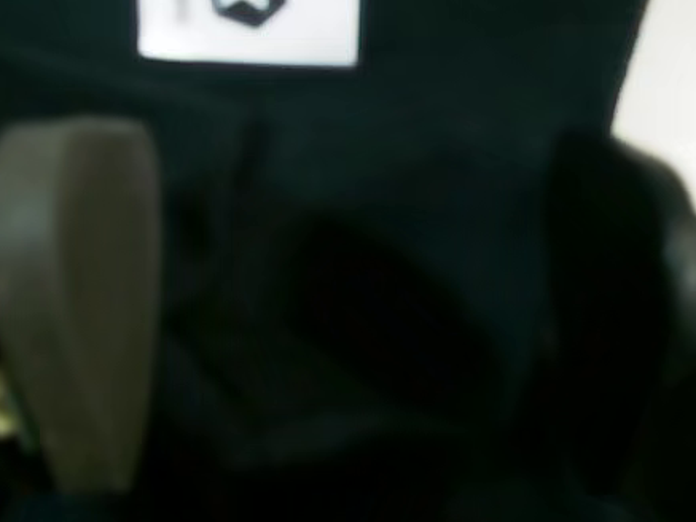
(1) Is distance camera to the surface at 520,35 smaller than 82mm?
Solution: No
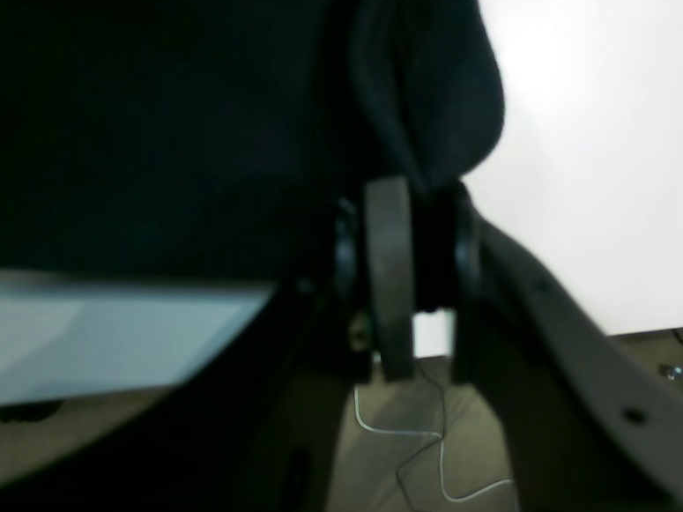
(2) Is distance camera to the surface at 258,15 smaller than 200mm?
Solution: Yes
